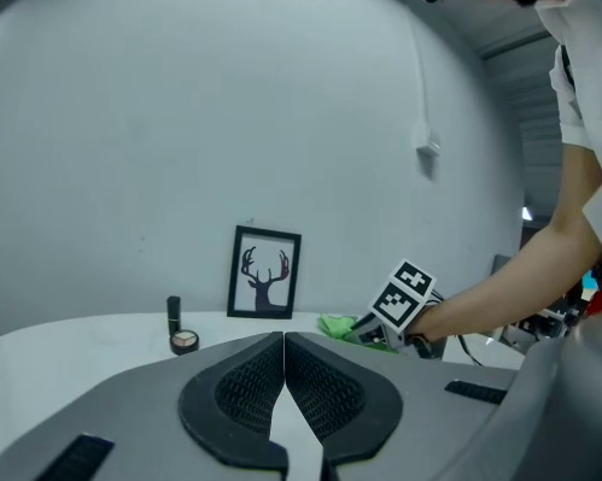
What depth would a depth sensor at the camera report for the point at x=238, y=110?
34.6 cm.

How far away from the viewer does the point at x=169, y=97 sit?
28.7 cm.

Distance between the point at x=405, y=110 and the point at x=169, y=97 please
68.0 cm.

